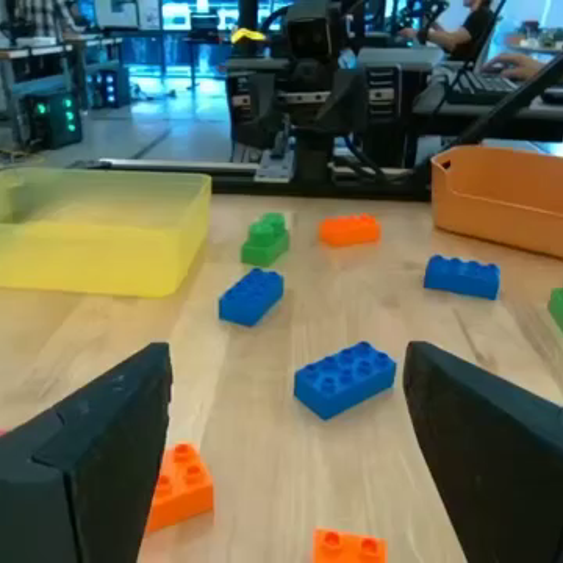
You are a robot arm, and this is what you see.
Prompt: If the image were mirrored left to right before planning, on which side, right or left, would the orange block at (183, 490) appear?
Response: right

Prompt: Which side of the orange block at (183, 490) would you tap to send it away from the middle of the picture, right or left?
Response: right

